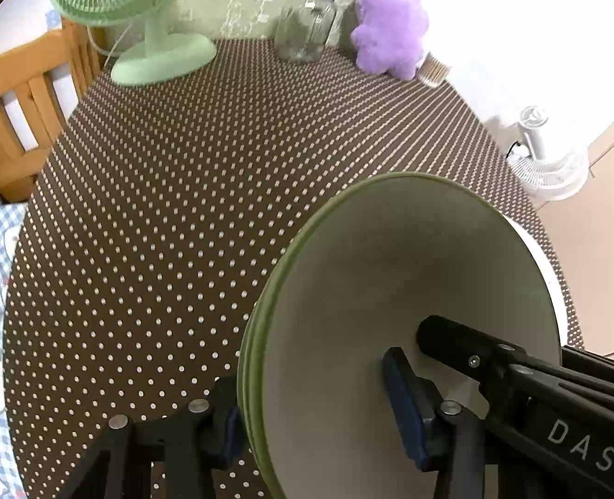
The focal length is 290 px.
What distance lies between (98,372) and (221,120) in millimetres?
267

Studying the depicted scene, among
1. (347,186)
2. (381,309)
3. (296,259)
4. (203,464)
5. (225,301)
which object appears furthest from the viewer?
(347,186)

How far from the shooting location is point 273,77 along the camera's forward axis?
34.9 centimetres

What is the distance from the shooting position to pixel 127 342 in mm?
162

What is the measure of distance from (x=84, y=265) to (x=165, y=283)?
7.9cm

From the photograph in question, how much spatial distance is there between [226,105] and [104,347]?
281mm

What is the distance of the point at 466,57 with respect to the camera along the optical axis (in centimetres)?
51.0

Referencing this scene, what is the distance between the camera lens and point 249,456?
14.5cm

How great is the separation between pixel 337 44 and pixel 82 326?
0.608m

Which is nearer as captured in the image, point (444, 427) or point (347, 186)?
point (444, 427)

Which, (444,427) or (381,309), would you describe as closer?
(444,427)

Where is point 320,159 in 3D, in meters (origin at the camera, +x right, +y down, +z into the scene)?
(0.013, -0.092, 0.281)

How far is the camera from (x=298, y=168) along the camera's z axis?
26.7 cm

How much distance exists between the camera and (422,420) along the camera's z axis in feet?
0.216

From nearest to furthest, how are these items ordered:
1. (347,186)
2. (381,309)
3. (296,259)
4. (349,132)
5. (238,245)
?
(296,259), (381,309), (238,245), (347,186), (349,132)

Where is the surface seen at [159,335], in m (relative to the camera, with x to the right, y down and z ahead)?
(-0.102, 0.056, 0.171)

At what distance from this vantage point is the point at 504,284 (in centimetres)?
11.2

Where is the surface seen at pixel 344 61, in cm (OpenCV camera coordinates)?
(6.1, -34.3, 43.3)

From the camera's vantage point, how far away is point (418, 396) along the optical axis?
0.078 m

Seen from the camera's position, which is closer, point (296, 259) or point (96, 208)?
point (296, 259)

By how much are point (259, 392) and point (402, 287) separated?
0.273 feet

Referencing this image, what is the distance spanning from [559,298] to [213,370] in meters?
0.343

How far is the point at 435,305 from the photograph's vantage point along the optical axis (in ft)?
0.403
